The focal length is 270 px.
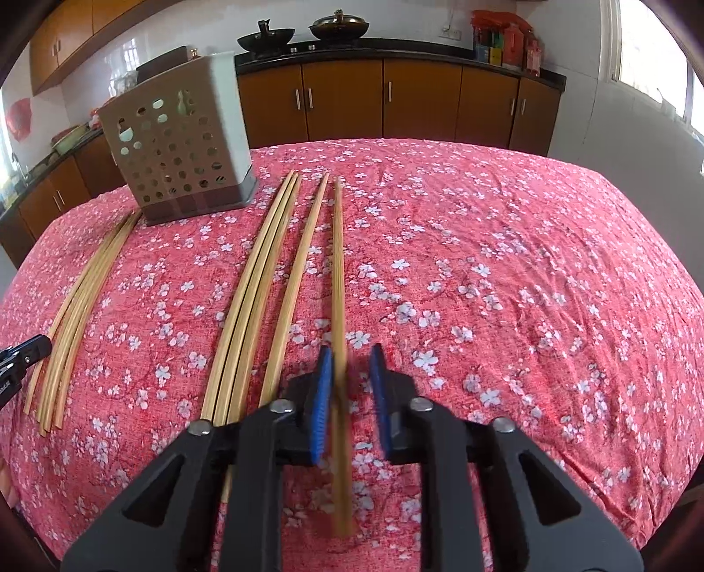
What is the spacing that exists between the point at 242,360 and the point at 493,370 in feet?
0.419

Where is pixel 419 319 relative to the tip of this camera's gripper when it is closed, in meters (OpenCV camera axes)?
(0.036, -0.018, 0.015)

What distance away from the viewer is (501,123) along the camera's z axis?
1.180 m

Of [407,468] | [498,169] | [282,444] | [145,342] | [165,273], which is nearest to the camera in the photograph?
[282,444]

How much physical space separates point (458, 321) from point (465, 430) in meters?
0.085

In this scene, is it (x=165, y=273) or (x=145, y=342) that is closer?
(x=145, y=342)

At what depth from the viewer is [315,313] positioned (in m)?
0.149

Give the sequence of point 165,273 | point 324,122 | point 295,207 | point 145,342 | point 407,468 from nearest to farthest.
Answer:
point 407,468 < point 145,342 < point 165,273 < point 295,207 < point 324,122

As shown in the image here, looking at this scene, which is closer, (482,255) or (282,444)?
(282,444)

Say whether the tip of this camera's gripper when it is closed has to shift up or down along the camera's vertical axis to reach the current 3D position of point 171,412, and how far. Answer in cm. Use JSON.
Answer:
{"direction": "down", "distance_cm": 3.0}

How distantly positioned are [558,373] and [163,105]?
325 millimetres

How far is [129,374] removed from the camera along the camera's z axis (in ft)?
0.393

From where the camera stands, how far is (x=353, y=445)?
103 millimetres

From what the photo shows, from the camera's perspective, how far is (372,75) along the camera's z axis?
989 millimetres

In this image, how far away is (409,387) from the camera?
9.1 centimetres

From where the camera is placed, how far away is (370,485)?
0.091 metres

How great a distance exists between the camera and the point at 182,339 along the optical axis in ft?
0.452

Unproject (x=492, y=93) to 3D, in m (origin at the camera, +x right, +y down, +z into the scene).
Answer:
(0.759, -1.042, 1.043)

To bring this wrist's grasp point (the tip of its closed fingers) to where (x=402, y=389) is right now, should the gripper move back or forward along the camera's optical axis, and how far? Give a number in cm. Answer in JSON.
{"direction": "back", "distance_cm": 3.9}

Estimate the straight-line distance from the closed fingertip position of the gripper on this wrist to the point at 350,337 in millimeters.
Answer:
14

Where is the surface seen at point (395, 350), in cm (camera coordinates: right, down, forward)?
(2.2, 3.2, 13.2)

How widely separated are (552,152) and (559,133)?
160 mm

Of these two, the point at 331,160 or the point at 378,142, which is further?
the point at 378,142

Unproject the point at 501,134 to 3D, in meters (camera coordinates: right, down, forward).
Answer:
(0.883, -0.891, 1.235)

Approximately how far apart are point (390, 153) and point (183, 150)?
0.750 feet

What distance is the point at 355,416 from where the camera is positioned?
0.112 metres

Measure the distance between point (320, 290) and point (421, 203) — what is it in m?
0.124
